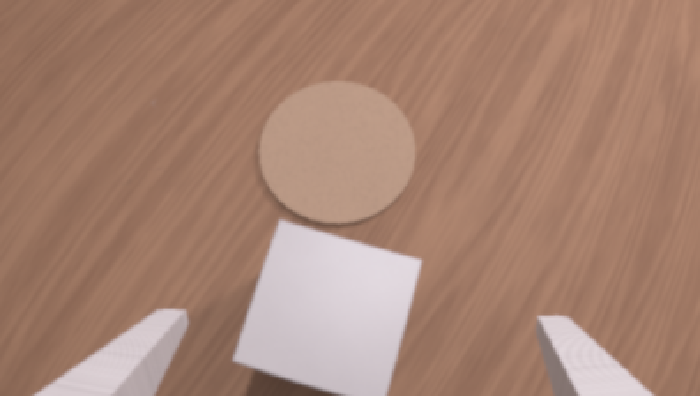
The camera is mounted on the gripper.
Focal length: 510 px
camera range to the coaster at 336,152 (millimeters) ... 280
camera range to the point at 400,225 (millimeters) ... 270
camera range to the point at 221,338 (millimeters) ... 249
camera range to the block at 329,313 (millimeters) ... 195
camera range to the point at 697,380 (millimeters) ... 238
